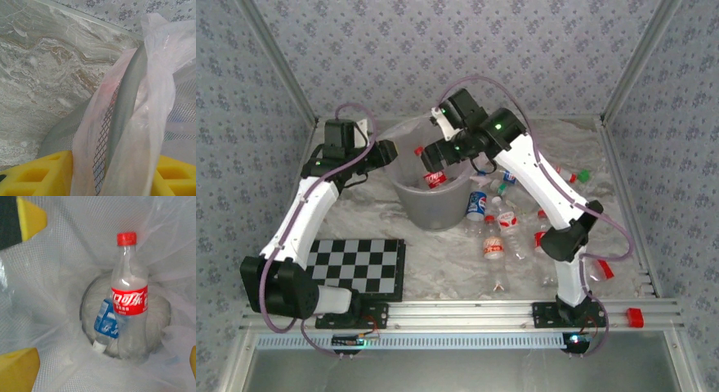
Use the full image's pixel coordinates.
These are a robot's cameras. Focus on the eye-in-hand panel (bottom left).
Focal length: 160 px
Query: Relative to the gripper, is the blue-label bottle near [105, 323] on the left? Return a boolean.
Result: True
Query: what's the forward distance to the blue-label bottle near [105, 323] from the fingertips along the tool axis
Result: 20.9 centimeters
